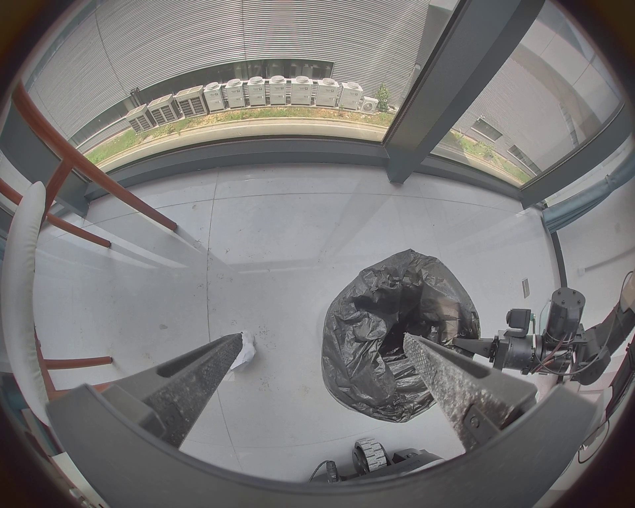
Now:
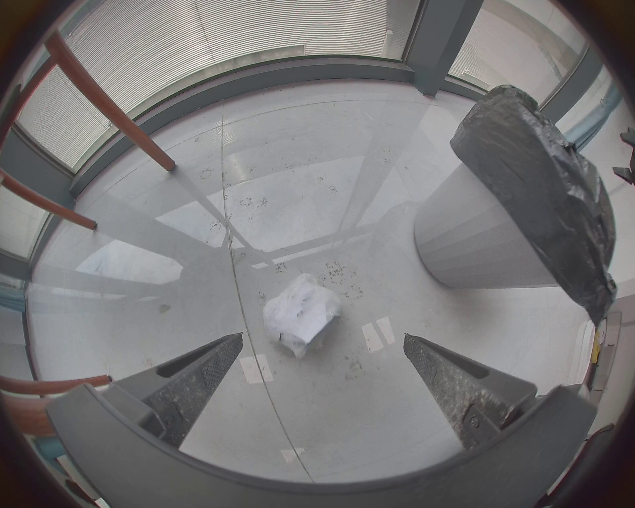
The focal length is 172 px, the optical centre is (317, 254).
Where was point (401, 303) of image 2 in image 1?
[298, 357]
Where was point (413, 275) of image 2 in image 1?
[311, 343]
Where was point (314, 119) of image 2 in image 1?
[279, 213]
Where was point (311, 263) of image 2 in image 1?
[250, 324]
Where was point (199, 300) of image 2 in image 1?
[186, 328]
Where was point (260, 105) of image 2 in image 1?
[244, 186]
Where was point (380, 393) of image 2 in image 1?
[278, 403]
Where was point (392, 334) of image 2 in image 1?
[289, 373]
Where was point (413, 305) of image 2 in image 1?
[306, 360]
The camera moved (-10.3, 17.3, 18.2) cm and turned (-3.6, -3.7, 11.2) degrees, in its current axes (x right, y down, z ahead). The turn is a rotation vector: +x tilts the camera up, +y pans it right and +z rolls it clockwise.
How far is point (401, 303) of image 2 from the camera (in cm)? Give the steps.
Same point in image 1: (298, 357)
Lens distortion: too large to triangulate
Depth by eye ≈ 25.1 cm
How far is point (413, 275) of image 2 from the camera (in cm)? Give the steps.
Same point in image 1: (311, 343)
Lens distortion: too large to triangulate
Depth by eye ≈ 26.1 cm
